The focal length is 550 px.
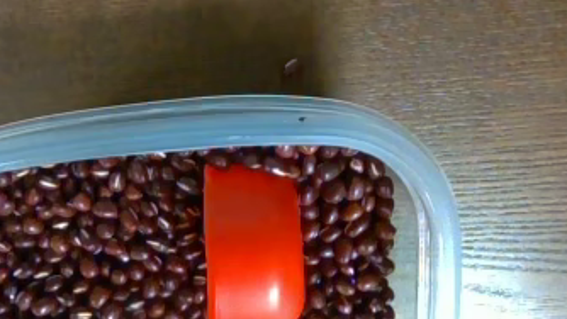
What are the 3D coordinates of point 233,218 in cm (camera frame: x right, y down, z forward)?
(-1.5, 1.7, 15.9)

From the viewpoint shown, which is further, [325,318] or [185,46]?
[185,46]

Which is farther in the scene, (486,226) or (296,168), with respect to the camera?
(486,226)

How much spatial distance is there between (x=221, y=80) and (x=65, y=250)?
84 millimetres

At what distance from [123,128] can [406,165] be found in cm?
7.5

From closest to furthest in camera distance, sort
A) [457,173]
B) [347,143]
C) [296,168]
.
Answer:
[347,143] < [296,168] < [457,173]

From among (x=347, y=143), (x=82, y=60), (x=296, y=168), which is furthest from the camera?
(x=82, y=60)

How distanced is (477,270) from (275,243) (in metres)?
0.12

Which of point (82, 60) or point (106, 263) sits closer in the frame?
point (106, 263)

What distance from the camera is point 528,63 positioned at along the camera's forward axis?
0.21 meters

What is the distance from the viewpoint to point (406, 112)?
0.712 ft

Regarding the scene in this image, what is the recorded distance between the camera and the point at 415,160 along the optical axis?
0.15 meters

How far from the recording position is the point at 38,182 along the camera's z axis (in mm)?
166

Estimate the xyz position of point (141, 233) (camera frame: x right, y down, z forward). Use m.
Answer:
(-0.045, 0.024, 0.173)

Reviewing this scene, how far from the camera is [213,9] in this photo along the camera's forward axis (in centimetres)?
20.1

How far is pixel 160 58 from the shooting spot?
205 millimetres

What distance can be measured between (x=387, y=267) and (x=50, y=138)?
108 mm

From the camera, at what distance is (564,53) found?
21.3cm

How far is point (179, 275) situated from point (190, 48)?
3.31 inches

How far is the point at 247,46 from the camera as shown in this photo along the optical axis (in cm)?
20.6

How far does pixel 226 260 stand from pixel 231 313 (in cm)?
1.6

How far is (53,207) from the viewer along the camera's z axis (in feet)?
0.56

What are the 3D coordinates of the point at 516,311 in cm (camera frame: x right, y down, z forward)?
(10.4, 6.8, 24.8)
